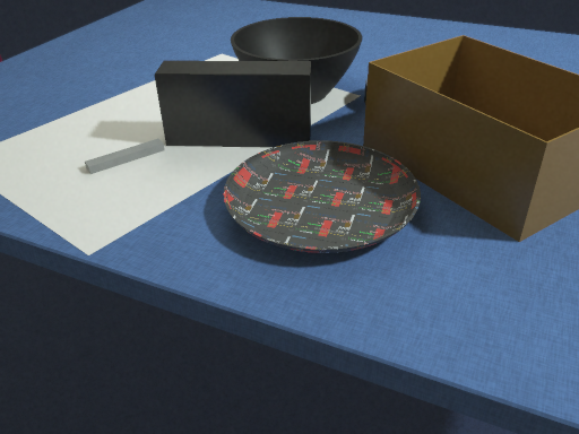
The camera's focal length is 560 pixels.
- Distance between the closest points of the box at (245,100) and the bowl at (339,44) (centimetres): 2.9cm
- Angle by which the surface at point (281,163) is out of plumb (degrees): 59°
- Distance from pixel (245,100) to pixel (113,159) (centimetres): 16.3cm
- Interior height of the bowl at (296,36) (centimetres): 7.7cm
